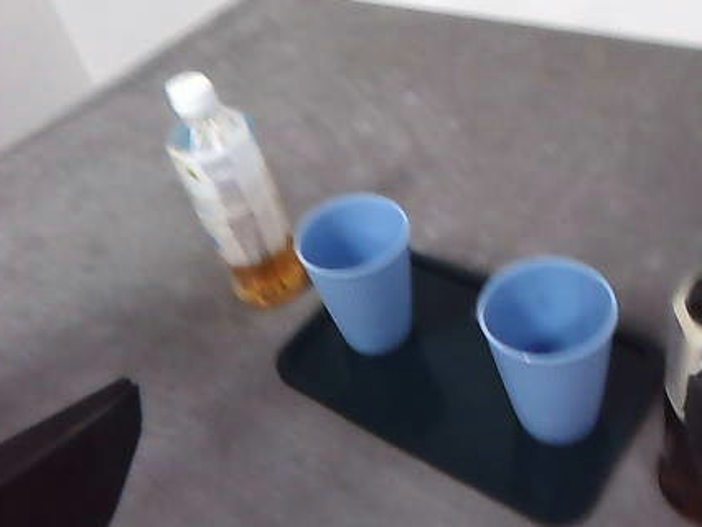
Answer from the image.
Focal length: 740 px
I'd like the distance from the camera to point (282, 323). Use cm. 63.6 cm
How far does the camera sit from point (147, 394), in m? 0.616 m
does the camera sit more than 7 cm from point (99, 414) Yes
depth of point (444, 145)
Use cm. 76.3 cm
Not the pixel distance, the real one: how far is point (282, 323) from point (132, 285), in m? 0.167 m
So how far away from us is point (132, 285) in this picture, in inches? 28.1 in
